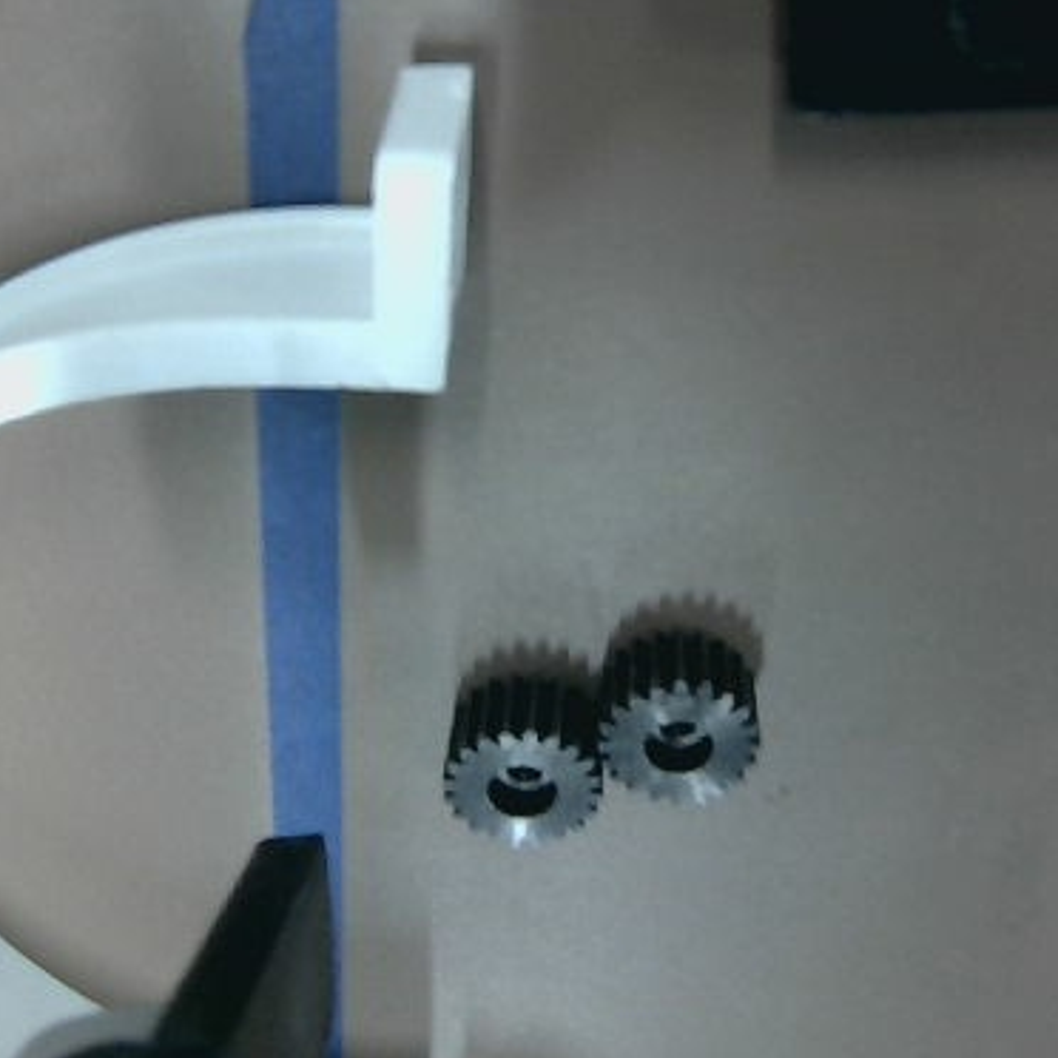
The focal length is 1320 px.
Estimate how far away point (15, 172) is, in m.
0.144
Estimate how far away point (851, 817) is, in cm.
19.3
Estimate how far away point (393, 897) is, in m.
0.200
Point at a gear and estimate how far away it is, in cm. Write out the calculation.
Location: (681, 715)
Edges: (679, 632), (679, 800)
Size in the image = 800 - 632 = 168 px
Real size ≈ 2.3 cm
Depth = focal length * real size / size in the image = 1320 * 2.3 / 168 = 18.1 cm
